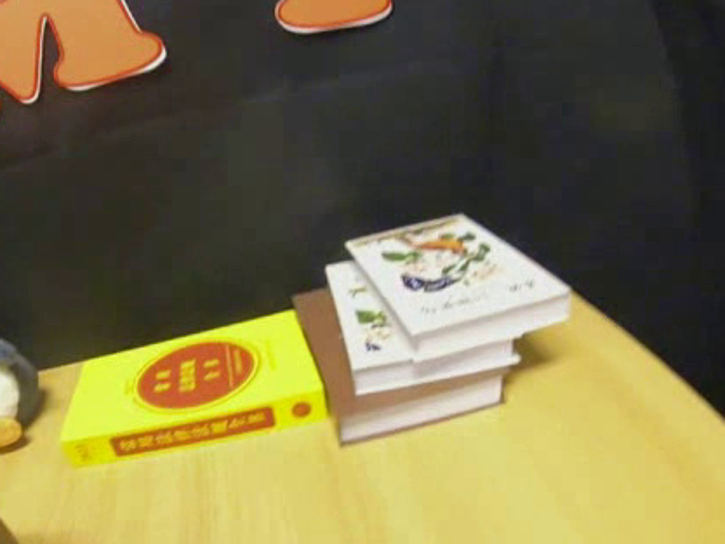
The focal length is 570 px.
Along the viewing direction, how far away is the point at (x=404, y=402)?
47.2 centimetres
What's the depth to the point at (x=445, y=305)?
49.7 centimetres
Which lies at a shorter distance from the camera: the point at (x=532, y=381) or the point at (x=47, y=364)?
the point at (x=532, y=381)
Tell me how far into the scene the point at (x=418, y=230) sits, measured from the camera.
70.7 centimetres
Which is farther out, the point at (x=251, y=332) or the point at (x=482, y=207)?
the point at (x=482, y=207)
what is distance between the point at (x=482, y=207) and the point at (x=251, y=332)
41.8 centimetres
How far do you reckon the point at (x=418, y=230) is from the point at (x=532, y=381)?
26.6 centimetres
